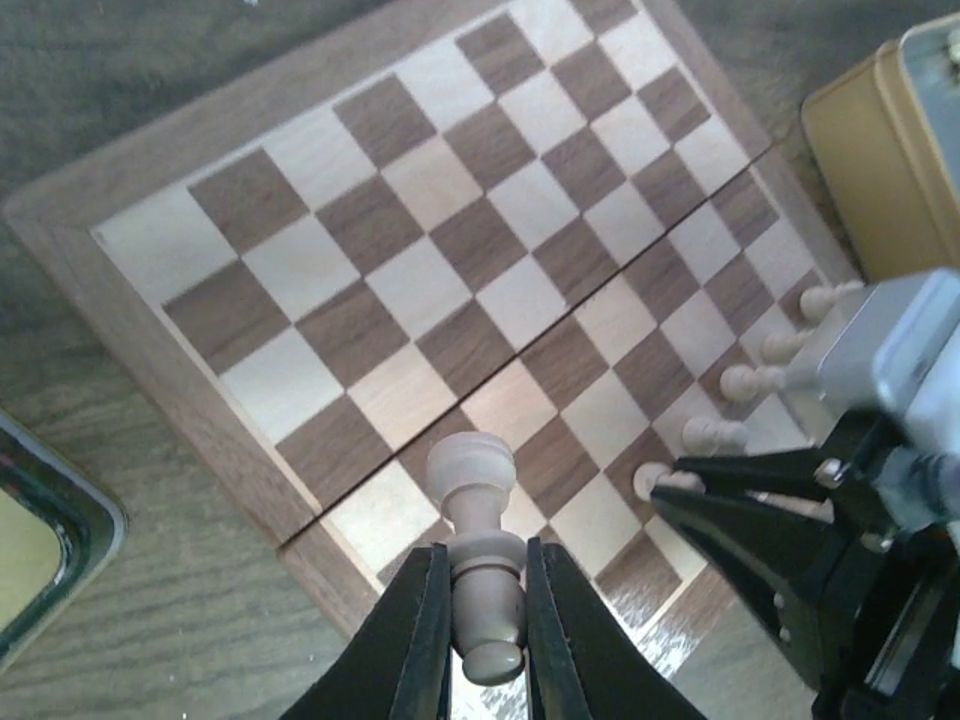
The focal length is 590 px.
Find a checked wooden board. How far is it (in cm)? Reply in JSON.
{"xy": [521, 236], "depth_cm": 23.9}
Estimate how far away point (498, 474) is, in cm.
10.8
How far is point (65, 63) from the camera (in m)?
0.218
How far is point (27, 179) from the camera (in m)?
0.210
